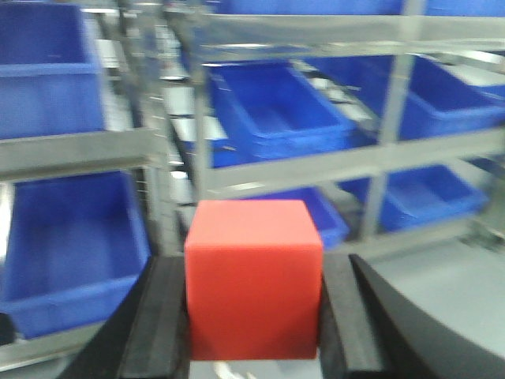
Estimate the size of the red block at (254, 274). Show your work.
Actual span ≈ 4.2 cm
Opposite edges: (254, 200), (254, 358)
Span in pixels = 358 − 200 = 158 px
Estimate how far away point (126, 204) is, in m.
1.365
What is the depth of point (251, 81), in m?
1.418
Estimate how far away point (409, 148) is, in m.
1.321
